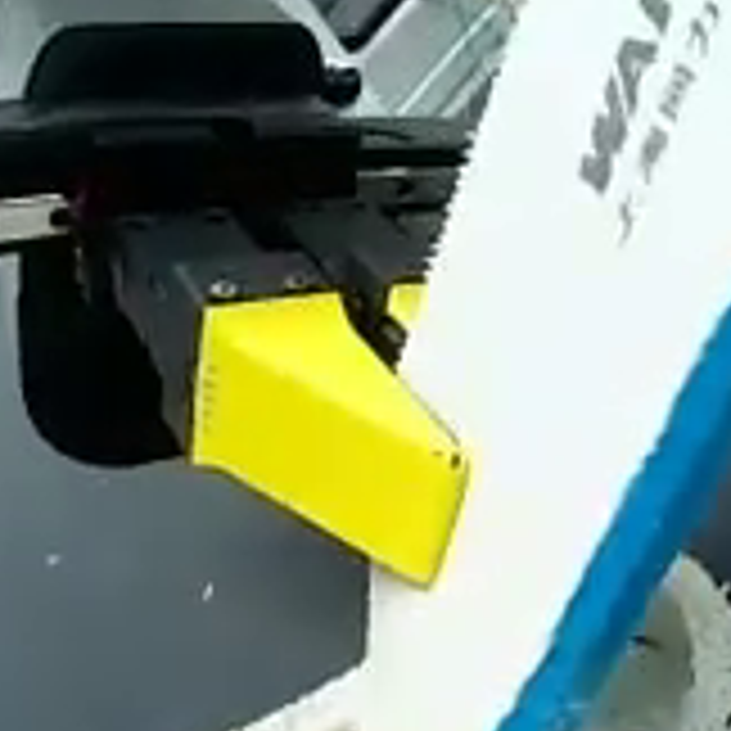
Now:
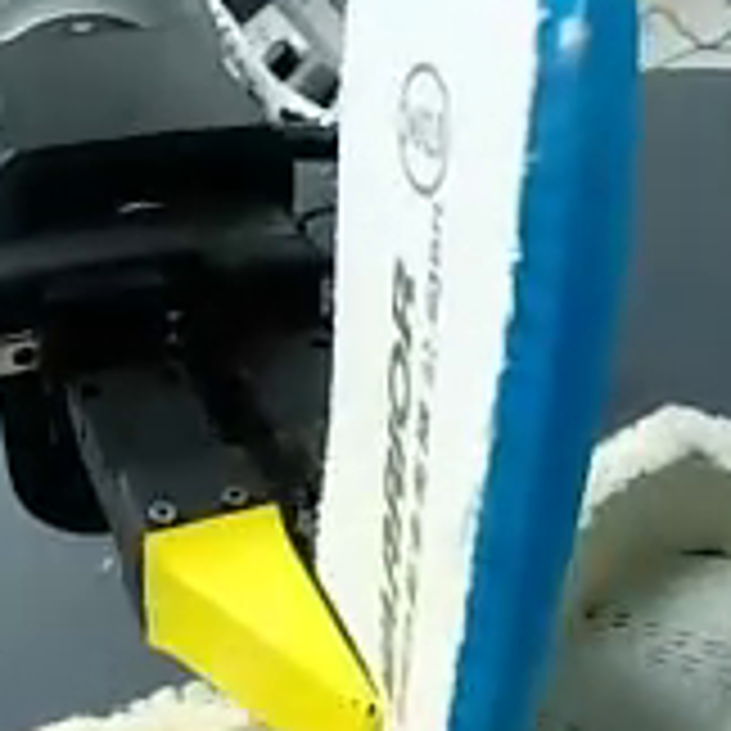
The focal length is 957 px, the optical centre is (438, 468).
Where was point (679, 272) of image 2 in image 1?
hidden
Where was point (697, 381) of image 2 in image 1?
hidden
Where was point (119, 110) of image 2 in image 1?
moved
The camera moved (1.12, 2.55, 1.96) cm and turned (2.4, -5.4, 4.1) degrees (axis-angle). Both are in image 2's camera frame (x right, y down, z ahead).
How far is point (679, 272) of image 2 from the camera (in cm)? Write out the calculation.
In image 1: hidden, so can't triangulate
Depth by eye ≈ 24.3 cm
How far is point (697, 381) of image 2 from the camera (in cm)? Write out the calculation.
In image 1: hidden, so can't triangulate
Depth by eye ≈ 22.0 cm
